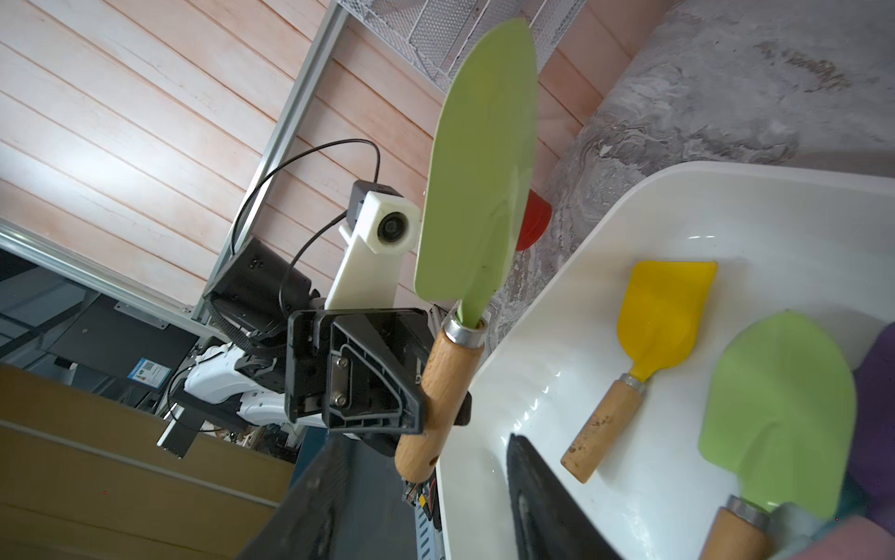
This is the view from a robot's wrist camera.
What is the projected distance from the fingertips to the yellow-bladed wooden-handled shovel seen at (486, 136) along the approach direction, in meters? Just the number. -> 0.047
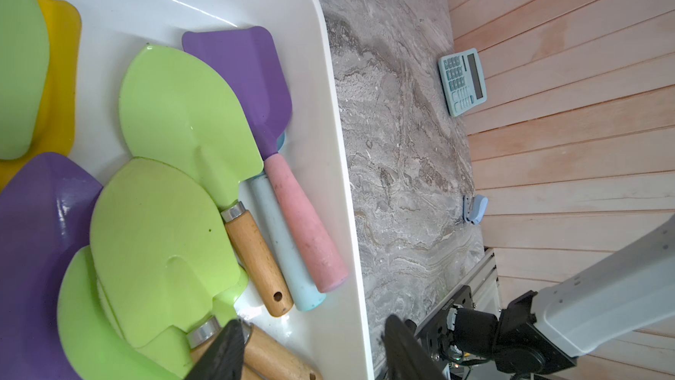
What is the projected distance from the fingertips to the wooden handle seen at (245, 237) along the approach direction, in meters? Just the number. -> 0.084
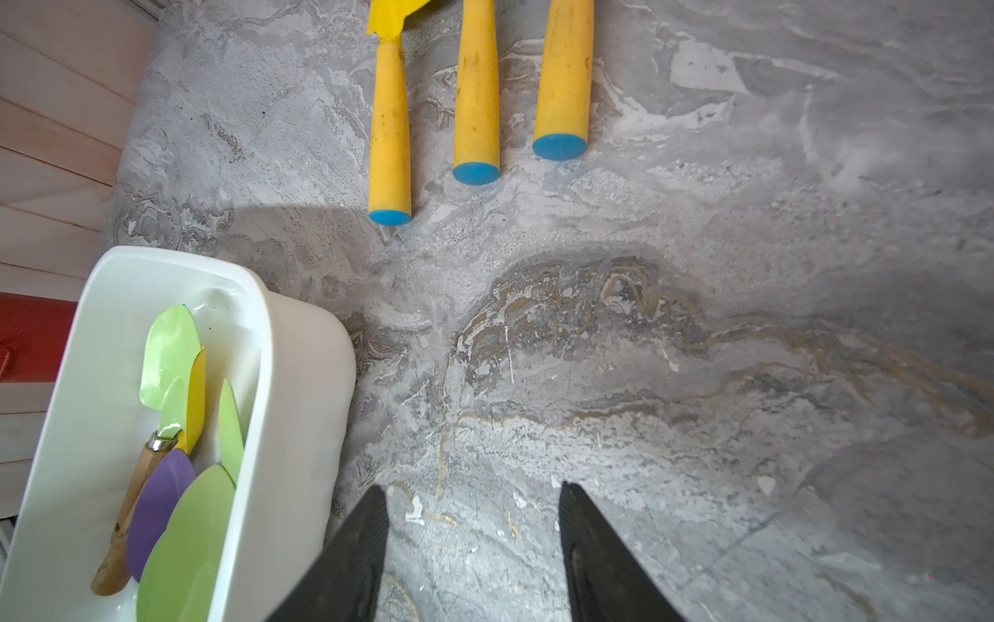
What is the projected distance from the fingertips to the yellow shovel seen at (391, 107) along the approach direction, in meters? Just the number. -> 0.168
